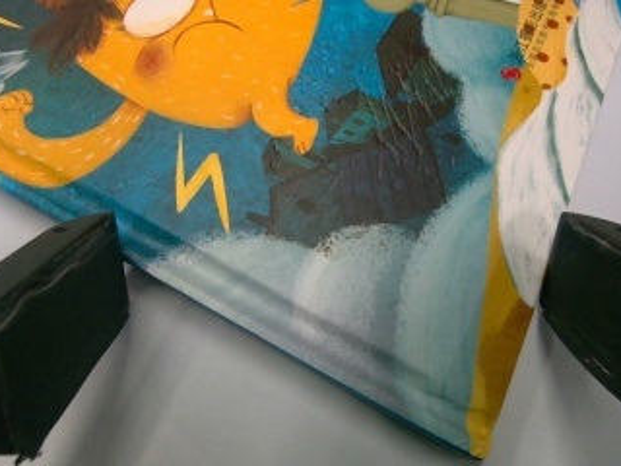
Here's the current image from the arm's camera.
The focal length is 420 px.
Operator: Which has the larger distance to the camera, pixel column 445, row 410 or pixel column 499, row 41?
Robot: pixel column 499, row 41
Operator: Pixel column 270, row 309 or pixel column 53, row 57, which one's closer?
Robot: pixel column 270, row 309
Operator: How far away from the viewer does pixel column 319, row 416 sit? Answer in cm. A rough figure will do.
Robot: 10
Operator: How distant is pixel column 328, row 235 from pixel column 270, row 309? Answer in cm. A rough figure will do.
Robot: 2
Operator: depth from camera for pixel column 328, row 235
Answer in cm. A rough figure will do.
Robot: 10
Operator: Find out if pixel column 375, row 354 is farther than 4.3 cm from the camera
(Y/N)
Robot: Y.
